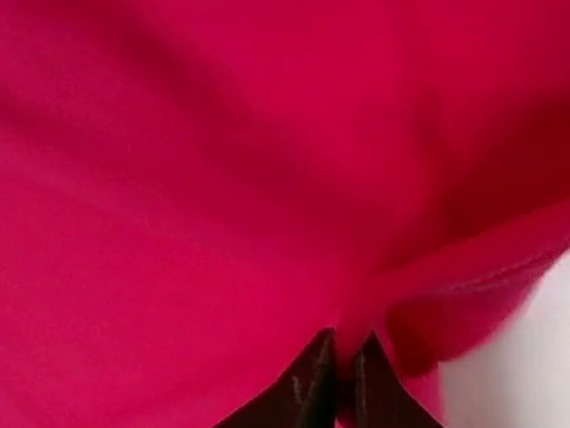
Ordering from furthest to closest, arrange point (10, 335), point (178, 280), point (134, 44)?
1. point (10, 335)
2. point (178, 280)
3. point (134, 44)

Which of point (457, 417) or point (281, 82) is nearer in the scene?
point (281, 82)

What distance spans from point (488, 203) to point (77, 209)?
0.135 meters

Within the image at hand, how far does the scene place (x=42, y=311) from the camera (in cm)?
24.7

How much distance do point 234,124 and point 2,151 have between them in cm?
8.0

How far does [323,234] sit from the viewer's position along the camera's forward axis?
7.68 inches

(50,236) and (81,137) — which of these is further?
(50,236)

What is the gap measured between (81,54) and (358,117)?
0.082 m

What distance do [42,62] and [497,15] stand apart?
0.130 metres

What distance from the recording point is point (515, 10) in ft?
0.512

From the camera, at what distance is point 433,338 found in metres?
0.204

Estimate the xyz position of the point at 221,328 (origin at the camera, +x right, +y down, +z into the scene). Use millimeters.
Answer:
(-21, 39, 224)

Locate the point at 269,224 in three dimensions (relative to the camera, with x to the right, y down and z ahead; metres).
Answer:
(-0.004, 0.003, 0.199)

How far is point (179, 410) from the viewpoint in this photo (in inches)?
9.49

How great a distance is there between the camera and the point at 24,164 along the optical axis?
0.221 meters

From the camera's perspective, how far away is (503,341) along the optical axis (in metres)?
0.204

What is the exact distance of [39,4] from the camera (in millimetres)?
198

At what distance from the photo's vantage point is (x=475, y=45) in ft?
0.534

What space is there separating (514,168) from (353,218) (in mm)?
48

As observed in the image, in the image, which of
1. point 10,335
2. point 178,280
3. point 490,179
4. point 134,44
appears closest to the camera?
point 490,179

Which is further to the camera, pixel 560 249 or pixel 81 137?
pixel 81 137

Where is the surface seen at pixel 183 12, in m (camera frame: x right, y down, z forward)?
(-0.027, -0.054, 0.186)

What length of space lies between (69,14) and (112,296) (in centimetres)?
9.3
